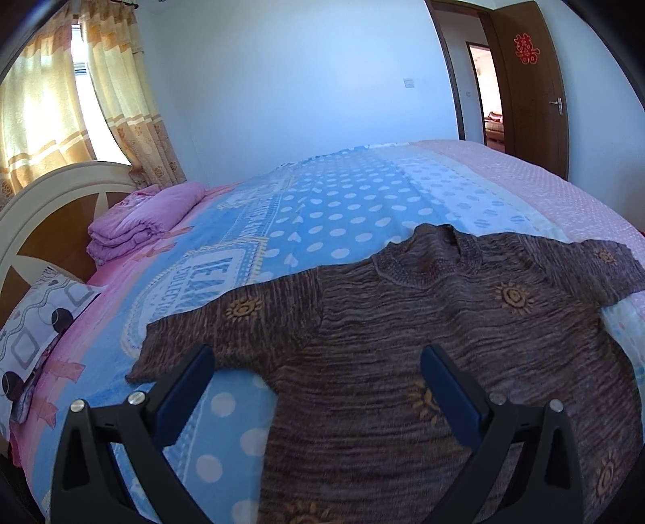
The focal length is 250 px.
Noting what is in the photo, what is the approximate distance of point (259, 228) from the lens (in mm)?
560

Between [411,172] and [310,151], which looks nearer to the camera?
[411,172]

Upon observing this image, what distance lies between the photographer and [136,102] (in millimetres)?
985

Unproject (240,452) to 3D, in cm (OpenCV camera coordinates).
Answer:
(-6.7, 15.9, 17.3)

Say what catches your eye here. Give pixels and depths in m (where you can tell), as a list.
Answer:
- folded purple blanket [141,225]: 0.770 m
- pillow [36,334]
- brown knit sweater [423,323]: 0.242 m

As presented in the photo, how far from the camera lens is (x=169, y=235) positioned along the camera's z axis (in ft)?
2.468

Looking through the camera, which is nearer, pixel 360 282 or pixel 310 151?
pixel 360 282

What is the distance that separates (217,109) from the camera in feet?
5.615

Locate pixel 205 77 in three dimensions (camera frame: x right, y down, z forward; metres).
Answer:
(-0.982, -1.770, 1.507)

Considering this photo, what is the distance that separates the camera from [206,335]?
0.303 metres

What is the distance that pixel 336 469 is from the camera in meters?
0.147

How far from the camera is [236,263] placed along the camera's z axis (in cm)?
45.0

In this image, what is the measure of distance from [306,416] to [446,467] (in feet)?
0.418

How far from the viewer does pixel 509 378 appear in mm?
151

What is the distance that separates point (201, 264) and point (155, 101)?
1.749 meters

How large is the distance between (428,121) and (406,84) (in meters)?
0.394

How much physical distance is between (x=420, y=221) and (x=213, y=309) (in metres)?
0.379

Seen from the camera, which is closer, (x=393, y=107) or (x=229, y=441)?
(x=229, y=441)
